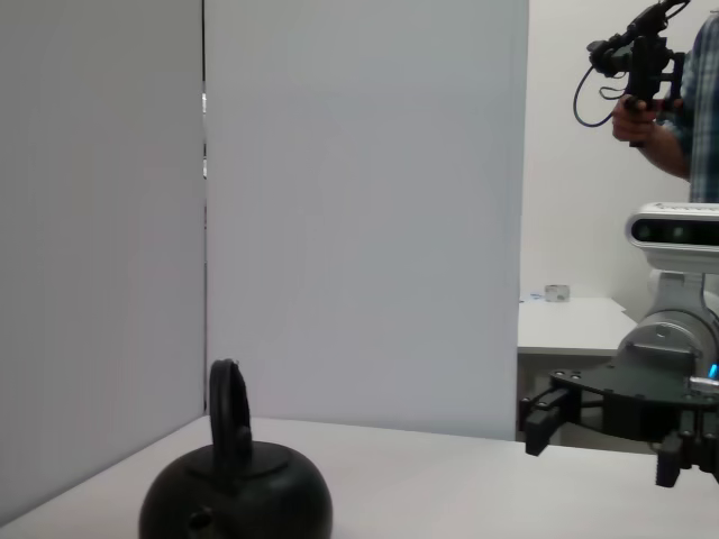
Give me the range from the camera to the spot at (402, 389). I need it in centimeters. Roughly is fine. 84 cm.
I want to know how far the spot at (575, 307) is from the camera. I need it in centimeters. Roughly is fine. 260 cm.
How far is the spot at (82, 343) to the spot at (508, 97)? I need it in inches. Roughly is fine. 20 in.
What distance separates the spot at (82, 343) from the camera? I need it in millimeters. 661 mm.
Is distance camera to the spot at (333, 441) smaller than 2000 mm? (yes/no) Yes.
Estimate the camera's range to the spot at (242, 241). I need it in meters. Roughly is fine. 0.87 m.
